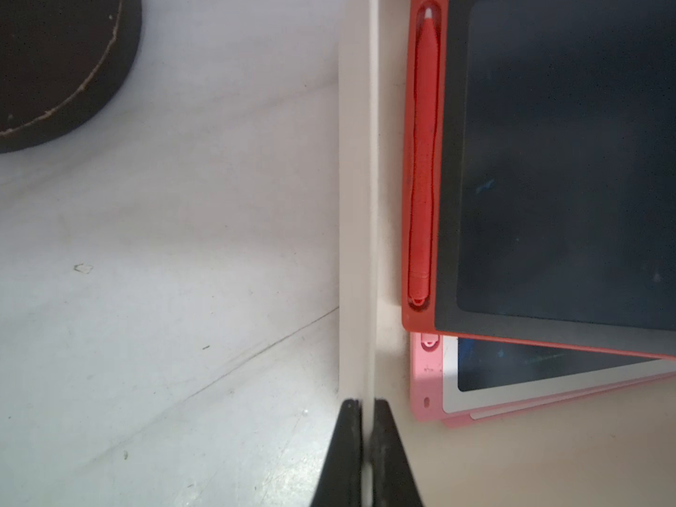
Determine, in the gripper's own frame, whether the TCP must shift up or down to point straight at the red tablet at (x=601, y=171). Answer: up
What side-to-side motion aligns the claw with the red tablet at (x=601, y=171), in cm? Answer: 8.8 cm to the right
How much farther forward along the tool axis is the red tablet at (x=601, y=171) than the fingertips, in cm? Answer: ~5.0 cm
